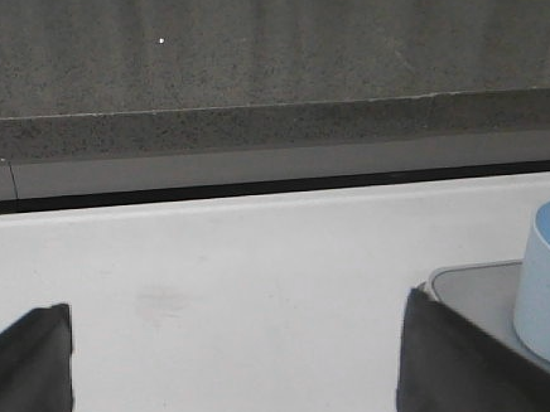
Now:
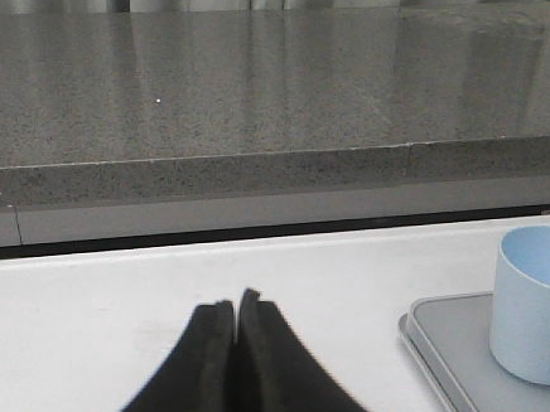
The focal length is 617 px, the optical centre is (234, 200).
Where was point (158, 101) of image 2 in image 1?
[161, 42]
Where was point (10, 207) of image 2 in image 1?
[3, 160]
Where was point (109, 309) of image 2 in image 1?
[109, 271]
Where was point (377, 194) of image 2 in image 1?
[395, 147]
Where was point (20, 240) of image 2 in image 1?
[16, 194]
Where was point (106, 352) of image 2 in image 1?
[107, 318]
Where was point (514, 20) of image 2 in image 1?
out of view
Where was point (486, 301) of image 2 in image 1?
[510, 272]
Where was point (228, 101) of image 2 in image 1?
[237, 42]
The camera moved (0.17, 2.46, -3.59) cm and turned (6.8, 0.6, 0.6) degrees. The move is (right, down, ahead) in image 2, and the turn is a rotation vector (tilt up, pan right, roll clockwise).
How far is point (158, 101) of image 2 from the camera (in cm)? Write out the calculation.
Match in image 1: (161, 42)
Lens distortion: small
Without the rotation = (161, 42) rotated by (-6.8, -0.6, -0.6) degrees = (155, 119)
Parallax in y = 119 - 101 = 18 px
Pixels from centre = 119 - 200 = -81 px
Depth = (focal length * move down - pixels from centre * move ahead) / parallax = (617 * 2.46 - (-81) * (-3.59)) / 18 = (1517.82 - 290.79) / 18 = 1227.03 / 18 = 68.2 cm
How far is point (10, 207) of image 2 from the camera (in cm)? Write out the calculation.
Match in image 1: (3, 160)
Lens distortion: small
Without the rotation = (3, 160) rotated by (-6.8, -0.6, -0.6) degrees = (-4, 236)
Parallax in y = 236 - 207 = 29 px
Pixels from centre = 236 - 200 = 36 px
Depth = (focal length * move down - pixels from centre * move ahead) / parallax = (617 * 2.46 - 36 * (-3.59)) / 29 = (1517.82 - (-129.24)) / 29 = 1647.06 / 29 = 56.8 cm
